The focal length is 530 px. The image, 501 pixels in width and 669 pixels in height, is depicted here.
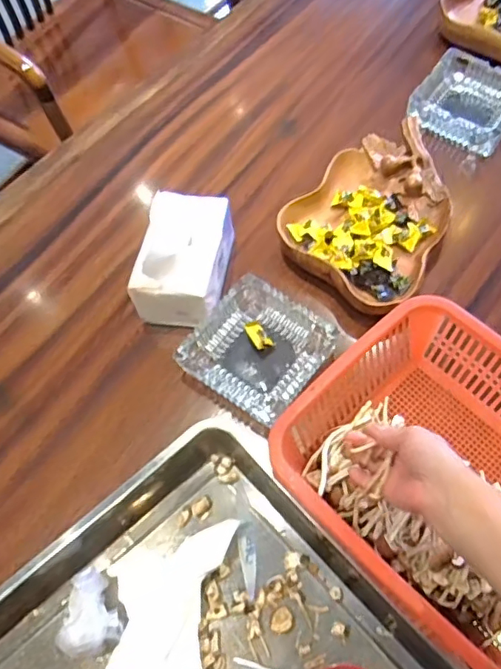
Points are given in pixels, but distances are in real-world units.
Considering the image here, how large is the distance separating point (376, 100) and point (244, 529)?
0.714 m

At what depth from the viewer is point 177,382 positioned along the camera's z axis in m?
0.677

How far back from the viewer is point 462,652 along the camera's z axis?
42.3cm

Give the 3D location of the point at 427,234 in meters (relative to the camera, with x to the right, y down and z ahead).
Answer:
(0.244, -0.135, 0.730)

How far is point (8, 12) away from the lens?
1457mm

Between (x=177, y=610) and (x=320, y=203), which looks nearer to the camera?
(x=177, y=610)

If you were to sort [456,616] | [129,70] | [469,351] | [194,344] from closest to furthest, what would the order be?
1. [456,616]
2. [469,351]
3. [194,344]
4. [129,70]

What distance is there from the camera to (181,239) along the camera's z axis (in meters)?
0.662

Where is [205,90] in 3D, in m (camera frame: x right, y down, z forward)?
(-0.068, -0.394, 0.940)

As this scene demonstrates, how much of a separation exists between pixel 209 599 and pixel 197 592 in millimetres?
14

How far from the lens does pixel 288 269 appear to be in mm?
746

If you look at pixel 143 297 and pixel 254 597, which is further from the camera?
pixel 143 297

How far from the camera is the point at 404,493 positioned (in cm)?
43.0

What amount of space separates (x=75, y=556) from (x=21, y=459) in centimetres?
14.0

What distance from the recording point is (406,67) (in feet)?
3.101

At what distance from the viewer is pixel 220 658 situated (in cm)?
51.1

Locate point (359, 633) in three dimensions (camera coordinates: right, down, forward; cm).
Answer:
(11.0, 30.6, 50.7)

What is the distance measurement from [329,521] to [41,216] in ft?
2.012

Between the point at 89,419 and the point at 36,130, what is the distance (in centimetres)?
98.8

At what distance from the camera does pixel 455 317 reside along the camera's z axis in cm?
58.7

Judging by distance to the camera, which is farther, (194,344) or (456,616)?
(194,344)

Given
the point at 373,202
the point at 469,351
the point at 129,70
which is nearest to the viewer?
the point at 469,351
